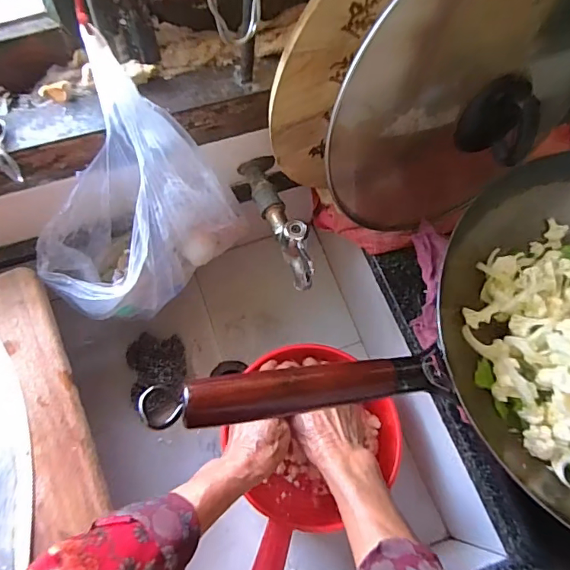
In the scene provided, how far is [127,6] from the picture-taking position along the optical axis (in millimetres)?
404

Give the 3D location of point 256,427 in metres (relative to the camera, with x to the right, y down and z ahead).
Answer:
(-0.032, 0.143, 0.478)

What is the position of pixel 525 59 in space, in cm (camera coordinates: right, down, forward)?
(24.9, -23.8, 51.0)

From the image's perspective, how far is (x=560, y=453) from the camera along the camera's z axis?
0.42 metres

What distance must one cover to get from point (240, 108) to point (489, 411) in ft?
1.21

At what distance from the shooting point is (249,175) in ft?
1.78

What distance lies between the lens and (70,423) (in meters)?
0.43

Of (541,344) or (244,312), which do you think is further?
(244,312)

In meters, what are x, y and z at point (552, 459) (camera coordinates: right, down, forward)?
(0.224, 0.146, 0.422)

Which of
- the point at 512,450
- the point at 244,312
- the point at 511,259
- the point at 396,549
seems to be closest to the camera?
the point at 396,549

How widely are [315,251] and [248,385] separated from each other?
1.475ft

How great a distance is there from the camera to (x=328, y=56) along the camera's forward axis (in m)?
0.38

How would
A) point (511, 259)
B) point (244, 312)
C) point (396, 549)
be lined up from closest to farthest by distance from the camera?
point (396, 549) < point (511, 259) < point (244, 312)

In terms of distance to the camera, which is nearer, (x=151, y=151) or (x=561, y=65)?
(x=151, y=151)

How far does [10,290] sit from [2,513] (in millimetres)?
209

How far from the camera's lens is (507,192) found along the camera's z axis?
17.89 inches

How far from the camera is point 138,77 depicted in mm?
425

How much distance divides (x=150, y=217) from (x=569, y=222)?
0.41m

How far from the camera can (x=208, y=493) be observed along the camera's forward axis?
1.311 feet

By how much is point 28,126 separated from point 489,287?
46.3 cm

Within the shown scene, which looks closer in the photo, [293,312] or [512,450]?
[512,450]

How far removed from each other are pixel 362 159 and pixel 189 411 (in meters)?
0.35

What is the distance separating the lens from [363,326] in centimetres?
70.5
